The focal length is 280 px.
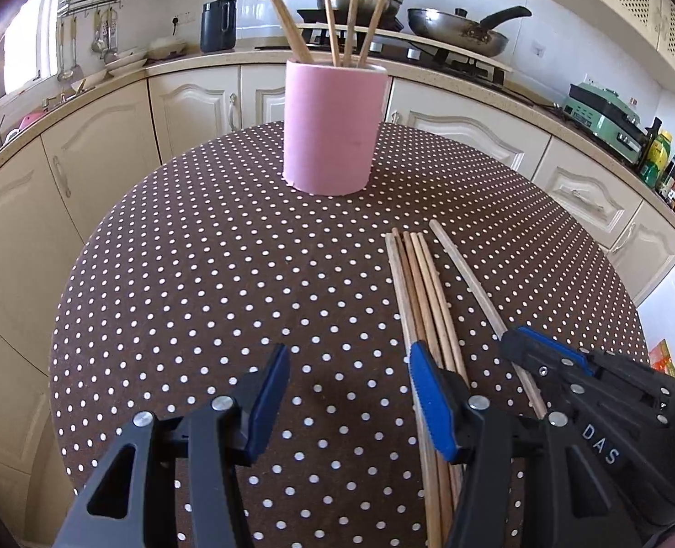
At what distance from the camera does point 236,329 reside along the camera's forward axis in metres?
0.14

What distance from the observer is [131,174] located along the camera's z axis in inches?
29.81

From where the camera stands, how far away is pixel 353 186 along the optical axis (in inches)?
9.38

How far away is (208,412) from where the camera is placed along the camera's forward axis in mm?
69

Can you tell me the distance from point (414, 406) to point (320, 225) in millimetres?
140

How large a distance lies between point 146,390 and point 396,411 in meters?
0.13

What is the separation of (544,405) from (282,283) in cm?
18.1

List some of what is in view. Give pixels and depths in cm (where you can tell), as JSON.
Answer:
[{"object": "black kettle", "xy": [218, 24]}, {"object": "speckled countertop", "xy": [186, 63], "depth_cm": 57.1}, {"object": "round table", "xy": [208, 269], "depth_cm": 17.0}, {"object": "pink holder", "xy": [329, 126], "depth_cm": 19.0}, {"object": "frying pan", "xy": [455, 28]}]

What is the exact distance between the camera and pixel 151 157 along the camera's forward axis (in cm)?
82.0

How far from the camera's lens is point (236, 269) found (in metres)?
0.17

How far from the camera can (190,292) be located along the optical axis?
157mm

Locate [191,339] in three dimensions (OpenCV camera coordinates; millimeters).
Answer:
(-80, 35, 137)

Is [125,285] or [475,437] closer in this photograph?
[475,437]

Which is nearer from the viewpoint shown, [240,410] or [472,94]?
[240,410]

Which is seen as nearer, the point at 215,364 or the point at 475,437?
the point at 475,437

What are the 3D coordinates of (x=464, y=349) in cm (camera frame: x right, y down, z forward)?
(7.4, 4.4, 14.8)

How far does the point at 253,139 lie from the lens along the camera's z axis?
0.31 meters

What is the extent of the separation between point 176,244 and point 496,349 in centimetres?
22.8
